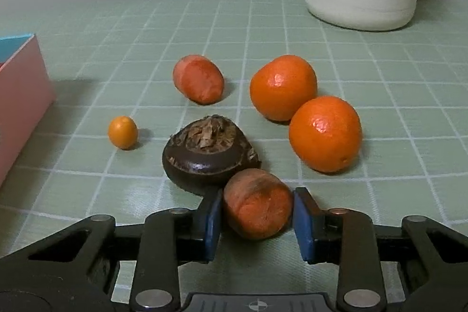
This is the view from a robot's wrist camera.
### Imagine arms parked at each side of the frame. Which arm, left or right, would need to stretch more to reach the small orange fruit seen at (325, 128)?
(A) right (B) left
B

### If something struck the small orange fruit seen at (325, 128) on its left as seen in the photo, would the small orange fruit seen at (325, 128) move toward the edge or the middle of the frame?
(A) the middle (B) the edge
B

